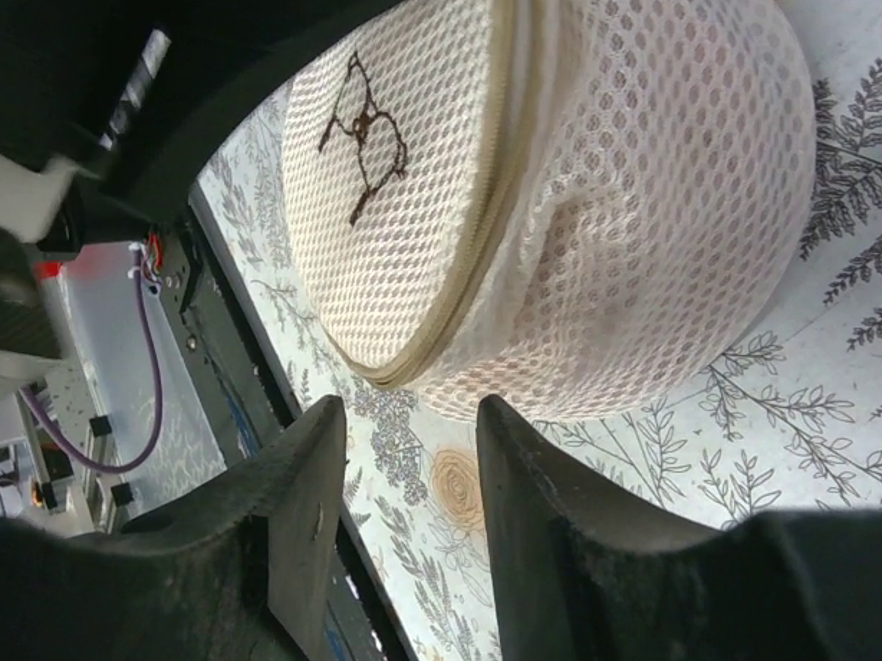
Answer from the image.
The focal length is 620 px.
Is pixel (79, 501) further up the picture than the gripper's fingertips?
No.

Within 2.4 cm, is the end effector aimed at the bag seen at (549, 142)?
No.

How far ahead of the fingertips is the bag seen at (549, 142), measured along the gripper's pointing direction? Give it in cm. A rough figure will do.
Still 3 cm.

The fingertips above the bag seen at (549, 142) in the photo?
No.

